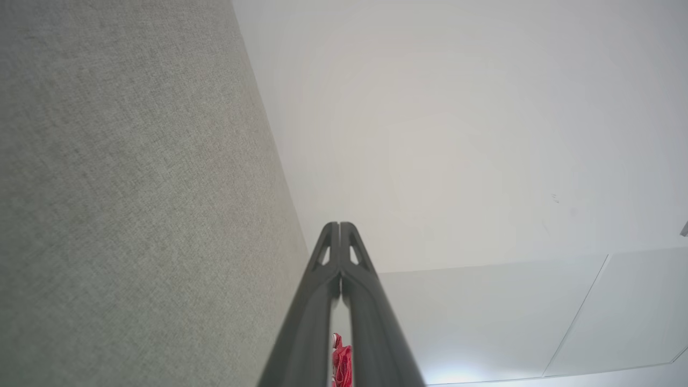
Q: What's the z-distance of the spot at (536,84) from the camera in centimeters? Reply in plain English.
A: Maybe 47.7 centimetres.
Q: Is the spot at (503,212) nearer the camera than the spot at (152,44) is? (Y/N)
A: N
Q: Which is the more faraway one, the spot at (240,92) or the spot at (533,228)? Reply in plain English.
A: The spot at (533,228) lies farther out.
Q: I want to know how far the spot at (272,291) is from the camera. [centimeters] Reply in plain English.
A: The camera is 31.1 centimetres from the spot at (272,291).
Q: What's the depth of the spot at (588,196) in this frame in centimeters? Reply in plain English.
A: It's 58.5 centimetres away.
